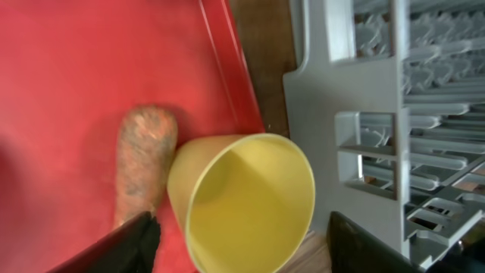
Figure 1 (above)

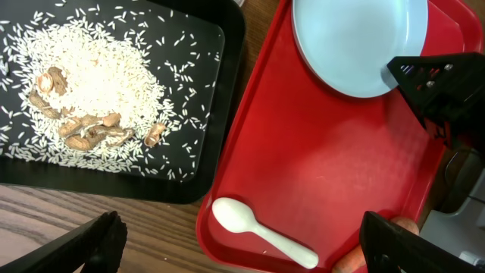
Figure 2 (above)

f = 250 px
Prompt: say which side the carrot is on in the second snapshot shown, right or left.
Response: right

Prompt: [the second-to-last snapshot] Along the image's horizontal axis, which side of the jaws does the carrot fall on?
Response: left

